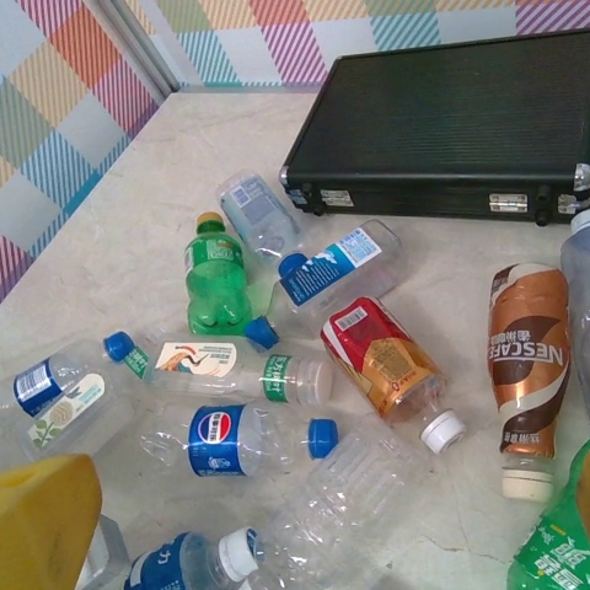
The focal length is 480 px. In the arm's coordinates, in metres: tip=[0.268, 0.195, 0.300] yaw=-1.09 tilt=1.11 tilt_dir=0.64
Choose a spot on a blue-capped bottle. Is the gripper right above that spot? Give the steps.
Blue-capped bottle: pixel (259, 436)
Going straight down, the gripper lands: below the image
Offset right in the image ≈ -0.137 m
Offset up in the image ≈ 0.103 m
Image right, in the arm's axes = (cos(yaw), sin(yaw)) = (cos(-1.09), sin(-1.09)) = (0.462, -0.887)
Image up, in the arm's axes = (-sin(yaw), cos(yaw)) = (0.887, 0.462)
Move = offset right · image right + offset up · image up = -0.137 · (0.462, -0.887) + 0.103 · (0.887, 0.462) = (0.028, 0.169) m
New position = tip + move = (0.268, 0.195) + (0.028, 0.169) = (0.296, 0.364) m
Length of the move = √(0.028² + 0.169²) = 0.171 m
Lined up (within 0.02 m)? 0.171 ≥ 0.02, so no
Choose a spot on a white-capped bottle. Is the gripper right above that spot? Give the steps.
White-capped bottle: pixel (192, 365)
Going straight down, the gripper lands: below the image
Offset right in the image ≈ -0.199 m
Offset up in the image ≈ 0.167 m
Image right, in the arm's axes = (cos(yaw), sin(yaw)) = (cos(-1.09), sin(-1.09)) = (0.462, -0.887)
Image up, in the arm's axes = (-sin(yaw), cos(yaw)) = (0.887, 0.462)
Move = offset right · image right + offset up · image up = -0.199 · (0.462, -0.887) + 0.167 · (0.887, 0.462) = (0.056, 0.254) m
New position = tip + move = (0.268, 0.195) + (0.056, 0.254) = (0.324, 0.449) m
Length of the move = √(0.056² + 0.254²) = 0.260 m
Lined up (within 0.02 m)? 0.260 ≥ 0.02, so no
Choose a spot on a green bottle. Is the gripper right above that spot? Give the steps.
Green bottle: pixel (219, 307)
Going straight down, the gripper lands: below the image
Offset right in the image ≈ -0.185 m
Offset up in the image ≈ 0.227 m
Image right, in the arm's axes = (cos(yaw), sin(yaw)) = (cos(-1.09), sin(-1.09)) = (0.462, -0.887)
Image up, in the arm's axes = (-sin(yaw), cos(yaw)) = (0.887, 0.462)
Move = offset right · image right + offset up · image up = -0.185 · (0.462, -0.887) + 0.227 · (0.887, 0.462) = (0.116, 0.269) m
New position = tip + move = (0.268, 0.195) + (0.116, 0.269) = (0.384, 0.464) m
Length of the move = √(0.116² + 0.269²) = 0.293 m
Lined up (within 0.02 m)? 0.293 ≥ 0.02, so no
